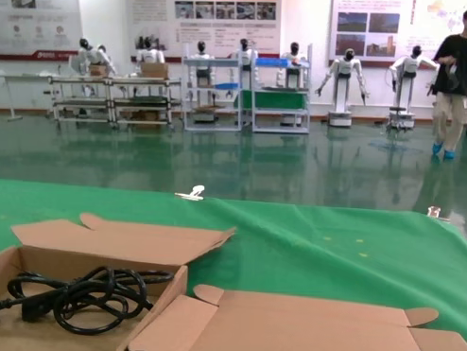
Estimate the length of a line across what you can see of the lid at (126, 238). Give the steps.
Physical size ≈ 30.7 cm
Endpoints: (12, 227), (214, 248)
Size in pixels = √((214 - 12)² + (248 - 227)²) = 203 px
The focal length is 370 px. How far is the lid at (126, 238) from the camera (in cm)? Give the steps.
Depth = focal length · physical size / size in pixels = 370 · 30.7 / 203 = 56.0 cm
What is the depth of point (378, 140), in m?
4.892
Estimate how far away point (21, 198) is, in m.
0.821
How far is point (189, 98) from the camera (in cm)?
535.3
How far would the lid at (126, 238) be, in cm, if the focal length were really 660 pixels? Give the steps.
Depth = focal length · physical size / size in pixels = 660 · 30.7 / 203 = 99.8 cm
